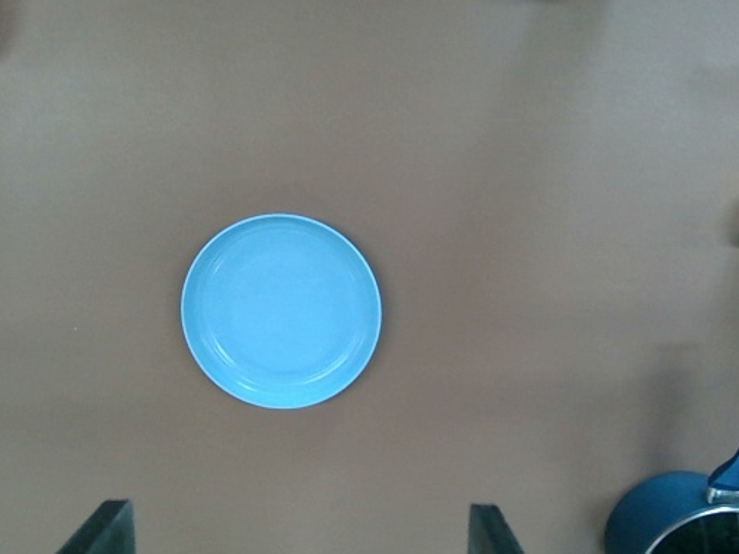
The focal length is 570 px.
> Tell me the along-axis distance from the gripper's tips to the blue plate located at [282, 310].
The blue plate located at [282, 310] is 42.4cm ahead.
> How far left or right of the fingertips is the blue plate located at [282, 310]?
About 4.8cm to the left.
